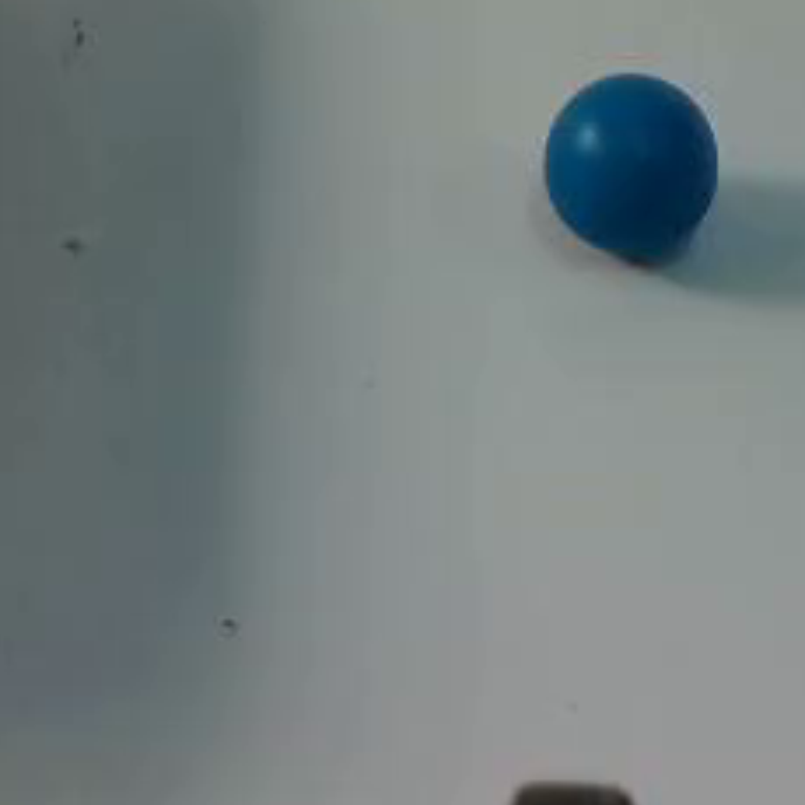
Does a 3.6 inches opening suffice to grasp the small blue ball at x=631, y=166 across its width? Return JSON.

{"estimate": true}

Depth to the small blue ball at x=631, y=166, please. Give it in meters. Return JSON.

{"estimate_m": 0.503}

